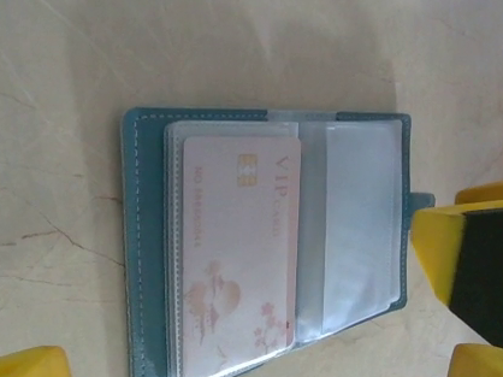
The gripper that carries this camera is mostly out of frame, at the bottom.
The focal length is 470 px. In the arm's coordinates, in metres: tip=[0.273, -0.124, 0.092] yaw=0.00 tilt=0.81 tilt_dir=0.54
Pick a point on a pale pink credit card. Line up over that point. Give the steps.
Pale pink credit card: pixel (241, 178)
Where the gripper would land: (95, 292)
Error right in the picture ≈ 0.048 m
Error up in the picture ≈ 0.034 m
Picture right, in the arm's axes = (cos(yaw), sin(yaw)) = (cos(0.00), sin(0.00)) = (1.000, 0.000)
Picture up, in the arm's axes = (-sin(yaw), cos(yaw)) = (0.000, 1.000)
Move = error right × picture right + error up × picture up = 0.048 × (1.000, 0.000) + 0.034 × (0.000, 1.000) = (0.048, 0.034) m
New position = tip + move = (0.273, -0.124) + (0.048, 0.034) = (0.321, -0.090) m
Length of the move = √(0.048² + 0.034²) = 0.059 m
Lined up before moving (within 0.02 m)? 0.059 ≥ 0.02, so no
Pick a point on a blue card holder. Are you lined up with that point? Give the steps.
Blue card holder: pixel (145, 165)
Where the gripper would land: (95, 292)
Error right in the picture ≈ 0.014 m
Error up in the picture ≈ 0.040 m
Picture right, in the arm's axes = (cos(yaw), sin(yaw)) = (cos(0.00), sin(0.00)) = (1.000, 0.000)
Picture up, in the arm's axes = (-sin(yaw), cos(yaw)) = (0.000, 1.000)
Move = error right × picture right + error up × picture up = 0.014 × (1.000, 0.000) + 0.040 × (0.000, 1.000) = (0.014, 0.040) m
New position = tip + move = (0.273, -0.124) + (0.014, 0.040) = (0.287, -0.084) m
Length of the move = √(0.014² + 0.040²) = 0.042 m
Lined up (within 0.02 m)? 0.042 ≥ 0.02, so no
